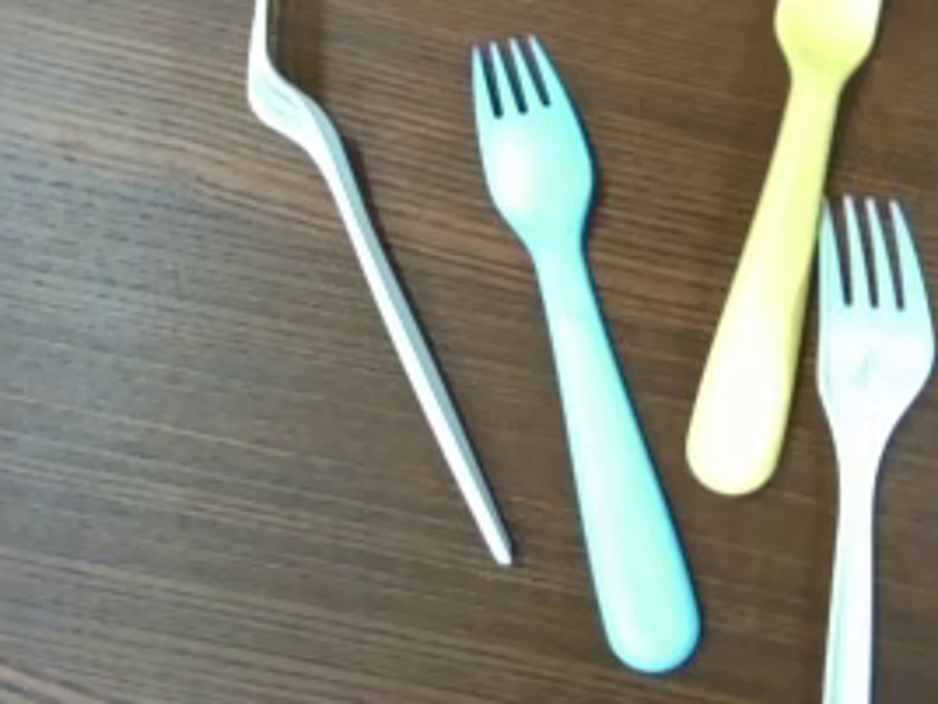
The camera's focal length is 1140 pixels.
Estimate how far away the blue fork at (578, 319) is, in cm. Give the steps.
Physical span ≈ 15.5 cm
Edges: (508, 47), (669, 667)
Span in the image = sqrt((669 - 508)^2 + (667 - 47)^2) = 641 px
Distance = focal length * physical span / span in the image = 1140 * 15.5 / 641 = 27.6 cm
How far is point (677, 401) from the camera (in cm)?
27.6
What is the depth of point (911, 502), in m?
0.271
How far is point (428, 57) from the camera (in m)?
0.291
